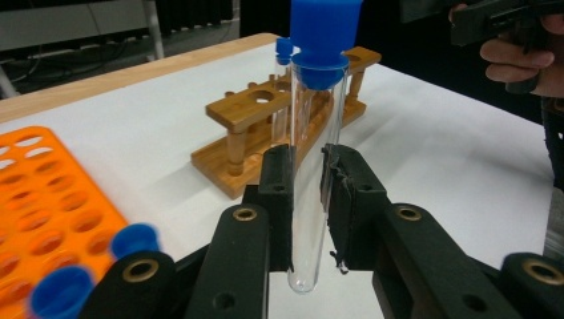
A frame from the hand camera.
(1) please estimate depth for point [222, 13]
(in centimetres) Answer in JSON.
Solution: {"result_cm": 247.9}
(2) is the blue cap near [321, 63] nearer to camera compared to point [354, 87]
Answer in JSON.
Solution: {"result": true}
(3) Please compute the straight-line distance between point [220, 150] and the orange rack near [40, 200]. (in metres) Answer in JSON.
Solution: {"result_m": 0.149}
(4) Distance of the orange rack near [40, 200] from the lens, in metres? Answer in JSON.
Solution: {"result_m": 0.192}
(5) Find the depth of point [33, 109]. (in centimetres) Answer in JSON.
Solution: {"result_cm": 37.6}
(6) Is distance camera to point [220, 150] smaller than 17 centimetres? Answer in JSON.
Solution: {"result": false}
